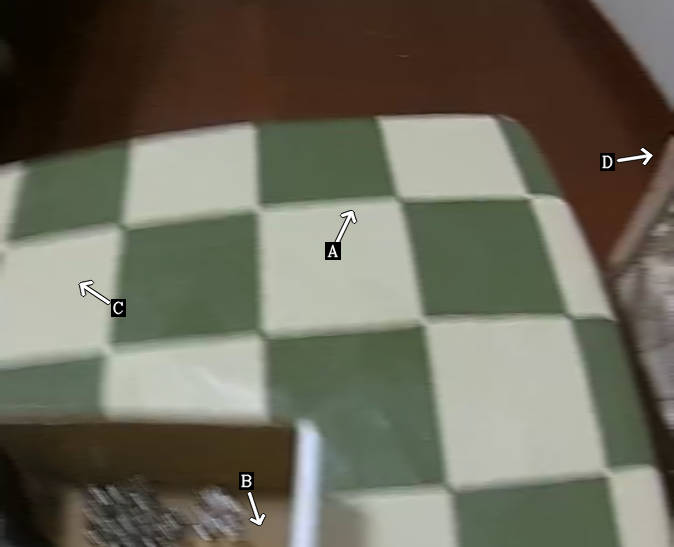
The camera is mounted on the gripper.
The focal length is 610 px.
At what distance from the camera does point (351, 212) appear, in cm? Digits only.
32.9
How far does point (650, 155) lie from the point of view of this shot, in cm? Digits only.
105.4
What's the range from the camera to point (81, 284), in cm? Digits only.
30.3
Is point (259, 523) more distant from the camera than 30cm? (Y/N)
N.
